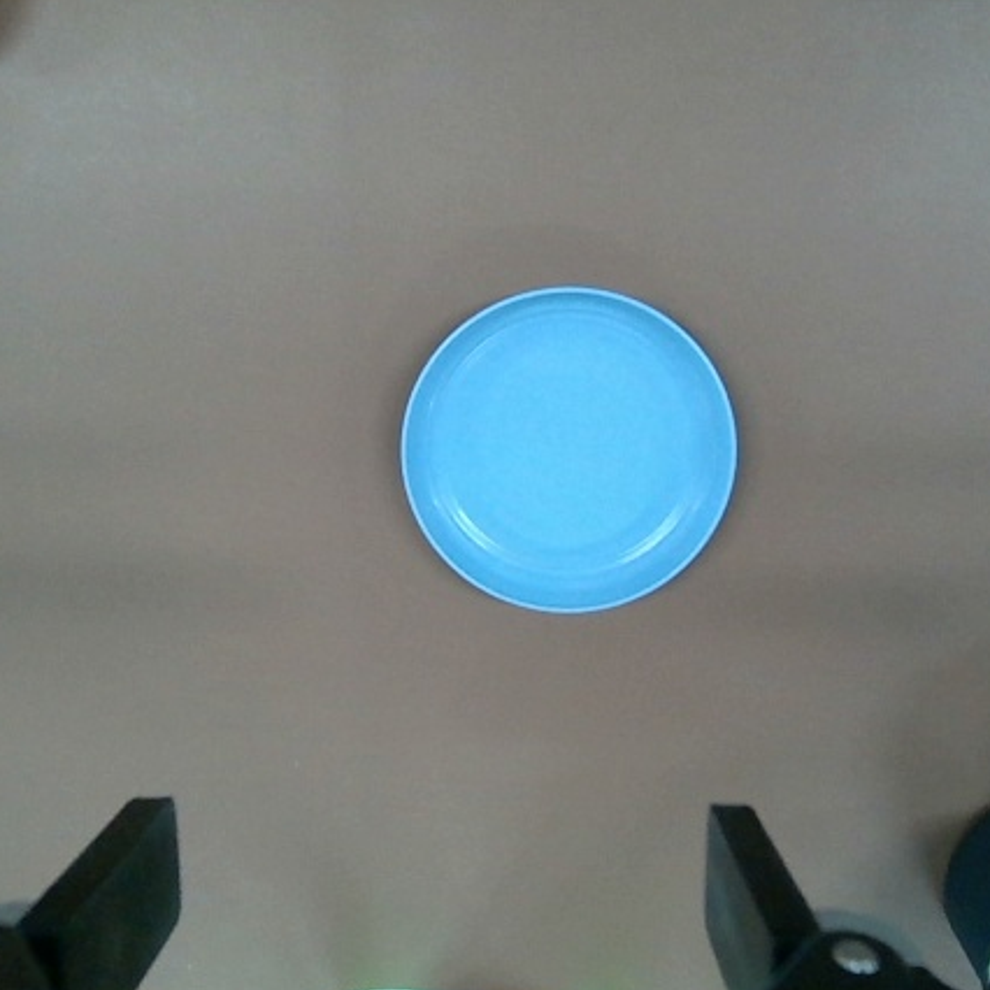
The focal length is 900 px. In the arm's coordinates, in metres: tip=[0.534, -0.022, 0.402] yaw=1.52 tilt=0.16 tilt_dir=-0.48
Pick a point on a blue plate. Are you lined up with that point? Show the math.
Blue plate: at (568, 435)
Where the gripper would land: (528, 429)
Error right in the picture ≈ 0.024 m
Error up in the picture ≈ -0.004 m
Picture right, in the arm's axes = (cos(yaw), sin(yaw)) = (cos(1.52), sin(1.52)) = (0.051, 0.999)
Picture up, in the arm's axes = (-sin(yaw), cos(yaw)) = (-0.999, 0.051)
Move = error right * picture right + error up * picture up = 0.024 * (0.051, 0.999) + (-0.004) * (-0.999, 0.051) = (0.005, 0.024) m
New position = tip + move = (0.534, -0.022) + (0.005, 0.024) = (0.539, 0.002) m
Length of the move = sqrt(0.005^2 + 0.024^2) = 0.025 m
Lined up (within 0.02 m)? 0.025 >= 0.02, so no
